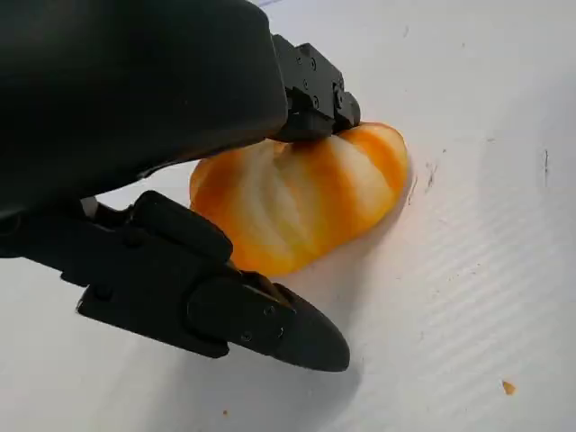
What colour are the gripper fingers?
Black.
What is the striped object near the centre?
It looks like a bread roll, possibly a toy one.
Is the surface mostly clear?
Yes, apart from one main item and a few small specks, the surface is clear.
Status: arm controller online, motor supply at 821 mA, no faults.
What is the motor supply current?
821 mA.
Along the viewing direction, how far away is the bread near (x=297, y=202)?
143 millimeters.
